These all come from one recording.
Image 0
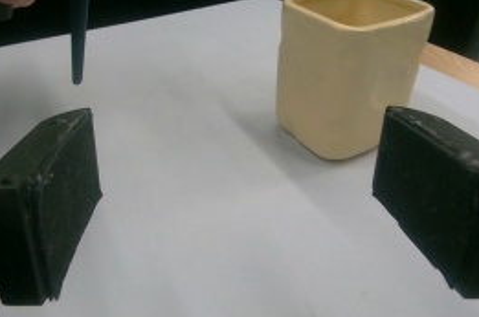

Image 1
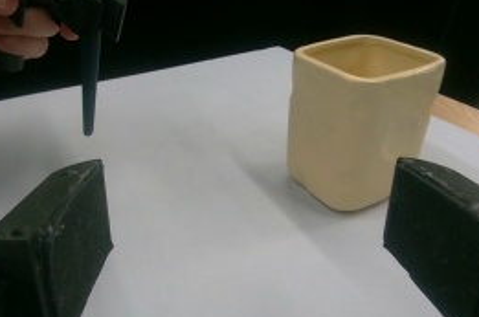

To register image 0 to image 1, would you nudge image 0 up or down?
down
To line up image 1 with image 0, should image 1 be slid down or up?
up
